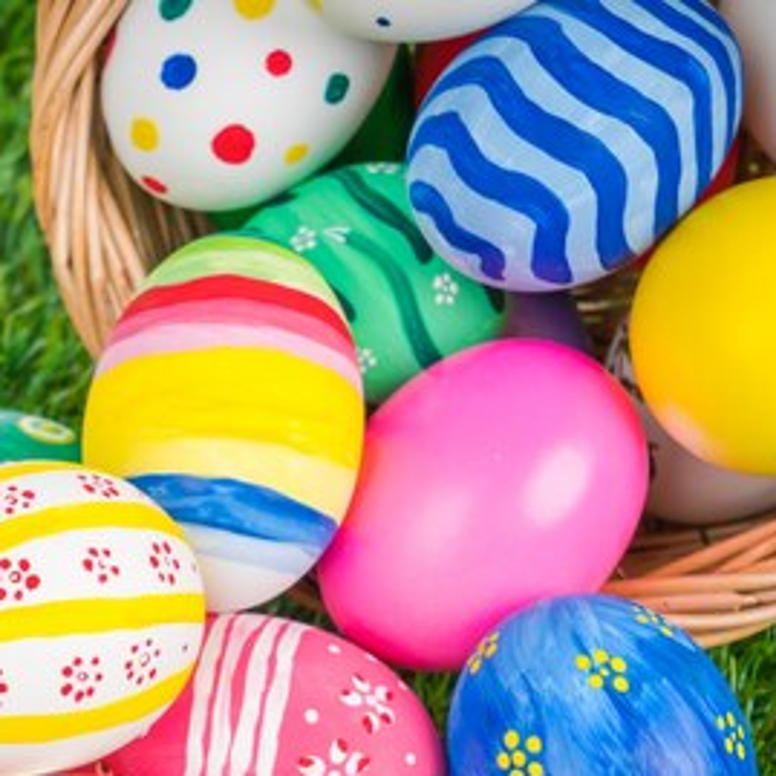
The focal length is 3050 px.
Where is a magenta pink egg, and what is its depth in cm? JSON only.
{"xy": [486, 500], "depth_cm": 44.9}
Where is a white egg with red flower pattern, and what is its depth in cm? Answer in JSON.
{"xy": [15, 621], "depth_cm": 41.5}
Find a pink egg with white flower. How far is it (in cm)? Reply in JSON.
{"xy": [295, 760], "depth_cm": 43.4}
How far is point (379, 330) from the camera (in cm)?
47.6
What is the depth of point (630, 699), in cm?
42.5
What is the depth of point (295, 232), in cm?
47.8
